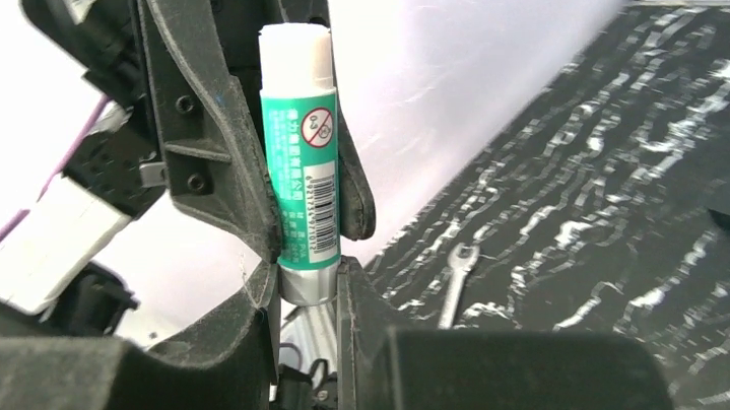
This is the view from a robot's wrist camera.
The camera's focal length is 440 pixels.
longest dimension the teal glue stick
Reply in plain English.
At full length, the teal glue stick measures close to 7.6 centimetres.
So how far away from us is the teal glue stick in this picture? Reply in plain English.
The distance between the lens and the teal glue stick is 10.4 centimetres.
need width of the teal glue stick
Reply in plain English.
The breadth of the teal glue stick is about 1.8 centimetres.
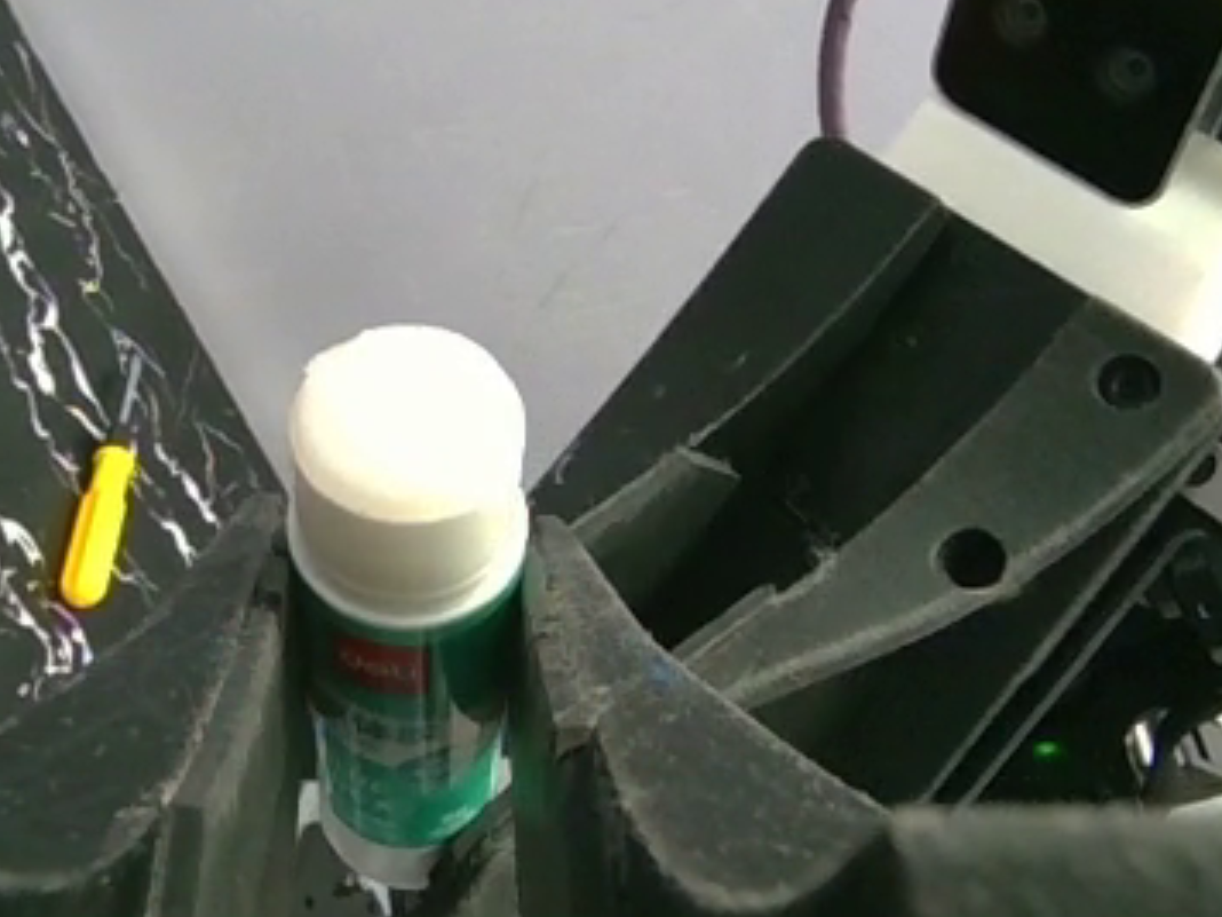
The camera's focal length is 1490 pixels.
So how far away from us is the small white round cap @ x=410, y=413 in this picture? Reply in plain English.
The distance between the lens and the small white round cap @ x=410, y=413 is 10.8 centimetres.
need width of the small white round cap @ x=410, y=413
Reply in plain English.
The breadth of the small white round cap @ x=410, y=413 is about 1.7 centimetres.
